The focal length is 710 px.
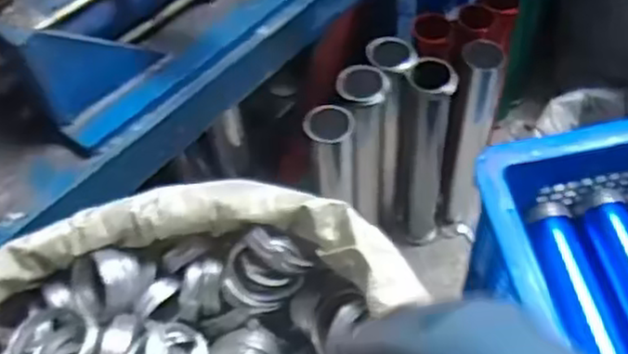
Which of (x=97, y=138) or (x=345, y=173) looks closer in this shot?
(x=97, y=138)

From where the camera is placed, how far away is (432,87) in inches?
32.47

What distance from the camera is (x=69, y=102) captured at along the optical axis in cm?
58.9

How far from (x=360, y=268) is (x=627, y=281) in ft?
0.906

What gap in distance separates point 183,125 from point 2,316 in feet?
0.660

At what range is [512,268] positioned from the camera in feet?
1.766

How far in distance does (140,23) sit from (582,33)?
2.639 feet

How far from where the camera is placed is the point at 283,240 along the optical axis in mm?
543

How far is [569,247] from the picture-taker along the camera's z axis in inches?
24.91

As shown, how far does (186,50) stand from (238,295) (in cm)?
22.3

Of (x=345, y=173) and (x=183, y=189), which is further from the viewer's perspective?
(x=345, y=173)

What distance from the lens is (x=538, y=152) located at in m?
0.585

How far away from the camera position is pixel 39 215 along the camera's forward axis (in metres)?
0.572

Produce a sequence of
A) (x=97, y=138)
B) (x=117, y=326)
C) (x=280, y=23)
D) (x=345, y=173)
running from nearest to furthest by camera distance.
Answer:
1. (x=117, y=326)
2. (x=97, y=138)
3. (x=280, y=23)
4. (x=345, y=173)

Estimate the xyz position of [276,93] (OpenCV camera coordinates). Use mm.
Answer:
(-53, -126, 1086)

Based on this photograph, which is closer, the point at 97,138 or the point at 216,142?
the point at 97,138

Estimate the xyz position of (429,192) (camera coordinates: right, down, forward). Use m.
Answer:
(0.166, 0.023, 1.003)

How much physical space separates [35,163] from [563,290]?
45.1 centimetres

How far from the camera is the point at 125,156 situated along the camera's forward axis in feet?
2.014

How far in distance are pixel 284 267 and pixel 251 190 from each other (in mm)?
63

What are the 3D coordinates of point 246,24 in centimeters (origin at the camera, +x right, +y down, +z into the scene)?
(-6.1, -14.3, 67.8)

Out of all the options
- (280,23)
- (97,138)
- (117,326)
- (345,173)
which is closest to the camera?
(117,326)

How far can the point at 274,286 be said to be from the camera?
56.8cm
